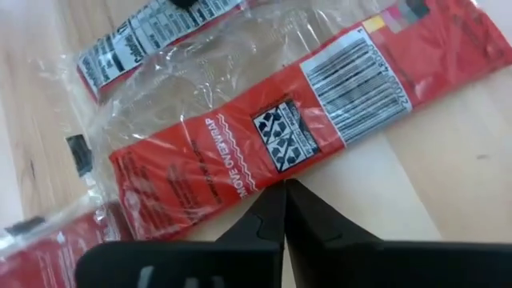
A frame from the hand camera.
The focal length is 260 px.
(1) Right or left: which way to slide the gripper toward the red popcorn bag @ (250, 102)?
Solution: To reach the red popcorn bag @ (250, 102), the hand has to go left.
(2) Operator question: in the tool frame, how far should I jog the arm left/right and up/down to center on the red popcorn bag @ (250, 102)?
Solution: The in-plane displacement from the gripper axis to the red popcorn bag @ (250, 102) amounts to 0.014 m left and 0.034 m up.
